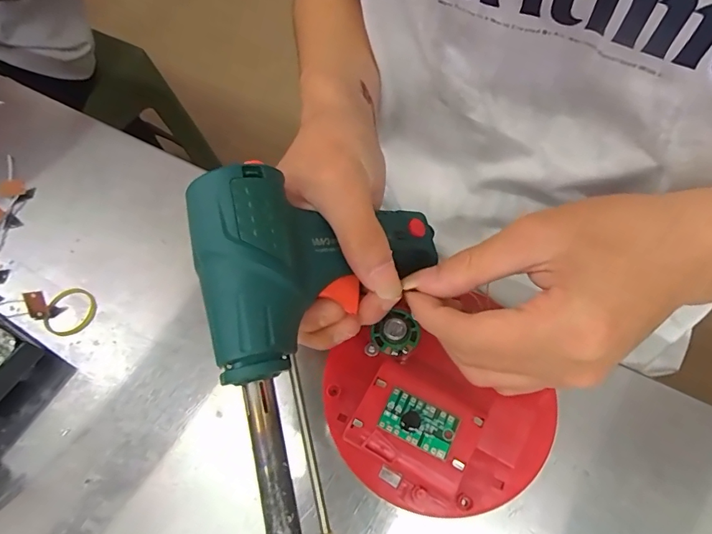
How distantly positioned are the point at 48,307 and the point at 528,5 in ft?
1.087

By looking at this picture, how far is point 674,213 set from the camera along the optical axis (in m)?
0.182

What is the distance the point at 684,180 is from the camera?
266 mm

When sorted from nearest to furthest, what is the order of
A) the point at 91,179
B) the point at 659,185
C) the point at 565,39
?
the point at 565,39, the point at 659,185, the point at 91,179

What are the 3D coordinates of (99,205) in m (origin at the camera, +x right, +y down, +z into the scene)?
(-0.186, -0.045, 0.323)

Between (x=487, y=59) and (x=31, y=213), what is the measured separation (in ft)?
1.097

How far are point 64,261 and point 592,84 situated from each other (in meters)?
0.347

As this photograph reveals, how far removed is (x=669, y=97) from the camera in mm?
229

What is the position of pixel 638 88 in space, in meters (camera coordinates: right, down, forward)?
(0.150, -0.095, 0.236)

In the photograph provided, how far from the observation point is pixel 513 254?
198 millimetres

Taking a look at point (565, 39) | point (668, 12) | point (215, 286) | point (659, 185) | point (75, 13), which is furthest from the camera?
point (75, 13)

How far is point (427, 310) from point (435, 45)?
0.191 m

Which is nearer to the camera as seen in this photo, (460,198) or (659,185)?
(659,185)

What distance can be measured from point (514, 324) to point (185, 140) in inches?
36.93

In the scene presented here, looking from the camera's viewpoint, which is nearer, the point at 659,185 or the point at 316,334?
the point at 316,334

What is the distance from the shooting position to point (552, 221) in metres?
0.194

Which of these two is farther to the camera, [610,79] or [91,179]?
[91,179]

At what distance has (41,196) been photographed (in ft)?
1.093

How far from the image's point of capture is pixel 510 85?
0.287m

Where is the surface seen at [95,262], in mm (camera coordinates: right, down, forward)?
(-176, -3, 300)

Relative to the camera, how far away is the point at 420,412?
22.5 cm

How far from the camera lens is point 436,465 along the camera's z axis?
21.4 centimetres
